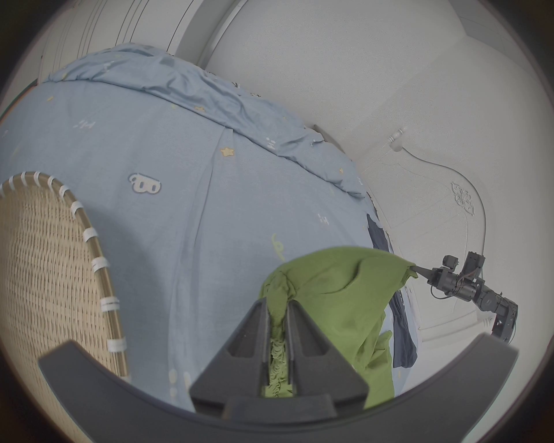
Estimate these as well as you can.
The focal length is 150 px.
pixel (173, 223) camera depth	17.5cm
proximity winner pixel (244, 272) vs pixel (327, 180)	pixel (244, 272)
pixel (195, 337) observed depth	12.5cm
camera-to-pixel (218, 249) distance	19.8cm
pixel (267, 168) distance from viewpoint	37.5cm
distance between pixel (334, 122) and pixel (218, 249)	168.4cm
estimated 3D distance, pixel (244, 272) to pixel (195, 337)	10.5cm
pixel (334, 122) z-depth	131.6cm
